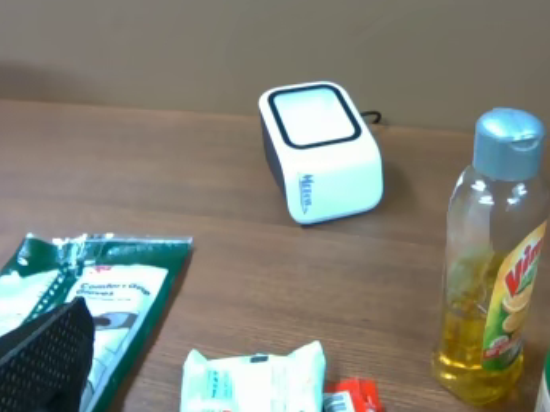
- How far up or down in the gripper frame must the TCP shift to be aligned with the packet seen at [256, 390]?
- down by 16.1 centimeters
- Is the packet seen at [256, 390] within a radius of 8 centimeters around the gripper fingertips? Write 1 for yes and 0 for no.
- 0
